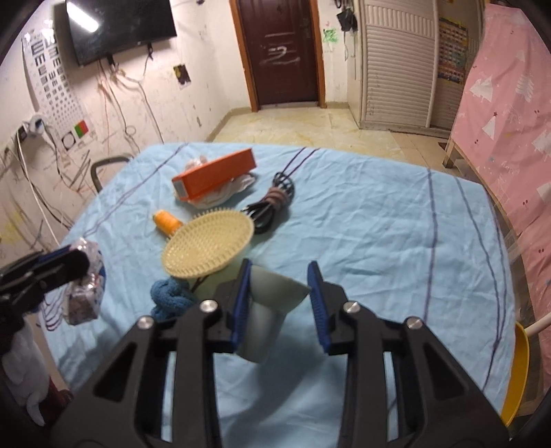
**Question:** is the camera less than 36 cm away from the point at (232, 188)
(yes/no)
**Answer:** Yes.

**Question:** How much is the distance from the point at (270, 230) to the point at (435, 110) (centimeters)?
**Answer:** 233.9 cm.

**Question:** delta depth the point at (183, 79) vs the point at (153, 280) (centimeters)?
**Answer:** 124.8 cm.

**Question:** Report the depth value at the point at (127, 298). Report lengths in centimeters.
**Answer:** 14.9 cm.

**Question:** Kindly provide the distance between the point at (232, 188) and the point at (264, 83). Report lengths in centimeters.
**Answer:** 252.0 cm.

**Question:** the depth at the point at (270, 230) (centimeters)?
**Answer:** 18.5 cm.

**Question:** Depth to the point at (264, 83), please. Report lengths in centimeters.
**Answer:** 218.0 cm.

**Question:** Please estimate how far the point at (127, 298) lies from the point at (153, 280). Report lengths in centimeters.
**Answer:** 3.4 cm.

